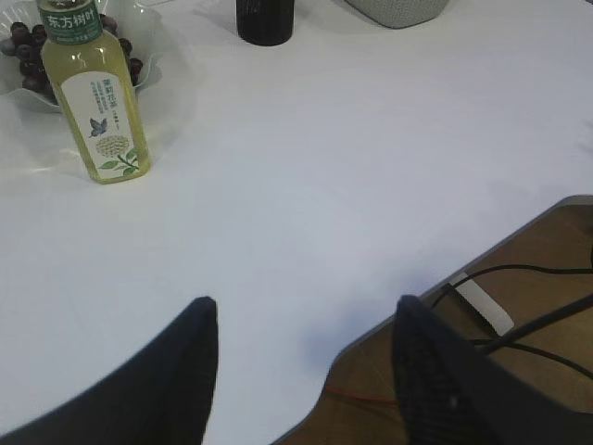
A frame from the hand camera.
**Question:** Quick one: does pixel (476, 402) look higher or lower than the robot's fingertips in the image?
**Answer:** Lower

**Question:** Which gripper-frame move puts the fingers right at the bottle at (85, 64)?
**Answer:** Left: 17.0 centimetres, then up: 4.8 centimetres, then forward: 27.5 centimetres

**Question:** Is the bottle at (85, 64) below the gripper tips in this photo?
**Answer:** No

